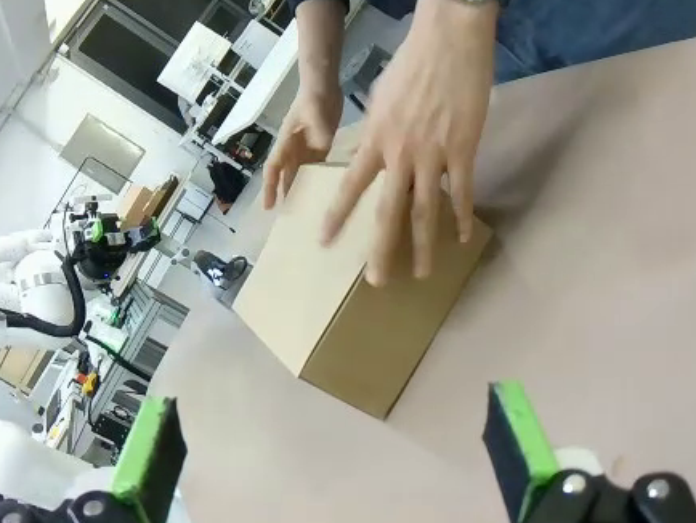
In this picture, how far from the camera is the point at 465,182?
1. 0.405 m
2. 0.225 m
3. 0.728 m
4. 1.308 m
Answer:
1
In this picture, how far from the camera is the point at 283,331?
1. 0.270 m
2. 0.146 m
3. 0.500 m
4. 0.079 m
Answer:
3
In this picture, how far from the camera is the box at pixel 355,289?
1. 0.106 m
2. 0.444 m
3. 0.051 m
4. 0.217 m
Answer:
2
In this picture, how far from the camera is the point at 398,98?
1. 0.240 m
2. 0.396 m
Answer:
2
